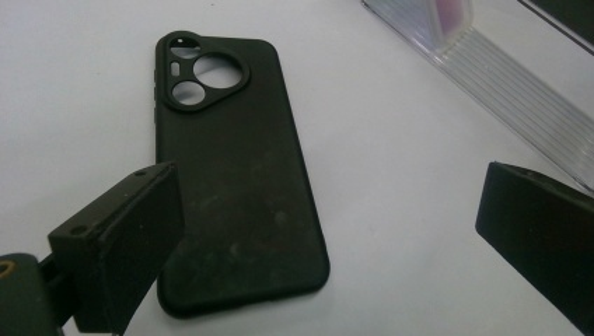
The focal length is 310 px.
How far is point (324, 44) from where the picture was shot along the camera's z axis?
23.8 cm

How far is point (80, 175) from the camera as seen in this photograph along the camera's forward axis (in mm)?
147

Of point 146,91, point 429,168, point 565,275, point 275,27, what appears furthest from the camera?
point 275,27

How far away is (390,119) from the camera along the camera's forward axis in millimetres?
216

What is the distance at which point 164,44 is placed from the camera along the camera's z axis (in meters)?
0.183

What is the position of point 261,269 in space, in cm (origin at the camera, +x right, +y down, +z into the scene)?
(-1.6, 4.6, 13.8)

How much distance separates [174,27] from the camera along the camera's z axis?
0.684 ft

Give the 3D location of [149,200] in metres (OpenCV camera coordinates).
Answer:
(-0.036, 0.008, 0.073)

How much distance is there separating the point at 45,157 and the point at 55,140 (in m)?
0.010

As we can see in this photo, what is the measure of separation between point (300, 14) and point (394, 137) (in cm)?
12.9

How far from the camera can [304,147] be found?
0.615 feet

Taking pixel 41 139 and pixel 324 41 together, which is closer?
pixel 41 139

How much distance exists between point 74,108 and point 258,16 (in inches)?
5.67

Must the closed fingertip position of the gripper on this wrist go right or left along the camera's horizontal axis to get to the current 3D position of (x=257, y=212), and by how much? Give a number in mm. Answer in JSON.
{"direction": "left", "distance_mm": 30}

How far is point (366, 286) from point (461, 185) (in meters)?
0.101

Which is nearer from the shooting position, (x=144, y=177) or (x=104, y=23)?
(x=144, y=177)

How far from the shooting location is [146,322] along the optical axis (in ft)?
0.412

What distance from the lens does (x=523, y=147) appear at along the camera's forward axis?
236 mm

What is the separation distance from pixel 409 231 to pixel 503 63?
0.714ft

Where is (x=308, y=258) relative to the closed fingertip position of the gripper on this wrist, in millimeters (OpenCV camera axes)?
(-4, 41, 34)

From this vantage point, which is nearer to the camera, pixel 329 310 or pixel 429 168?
pixel 329 310

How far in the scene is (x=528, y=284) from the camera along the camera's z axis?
0.179 meters

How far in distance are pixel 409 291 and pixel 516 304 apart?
2.63 inches

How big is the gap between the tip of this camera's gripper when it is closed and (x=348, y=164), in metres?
0.081

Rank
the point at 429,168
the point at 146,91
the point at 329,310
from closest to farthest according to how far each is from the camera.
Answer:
1. the point at 329,310
2. the point at 146,91
3. the point at 429,168

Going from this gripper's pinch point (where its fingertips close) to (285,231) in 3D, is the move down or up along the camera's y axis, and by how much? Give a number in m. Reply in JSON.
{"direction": "down", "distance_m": 0.029}

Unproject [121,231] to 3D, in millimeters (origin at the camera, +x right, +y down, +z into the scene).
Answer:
(-37, 13, 63)
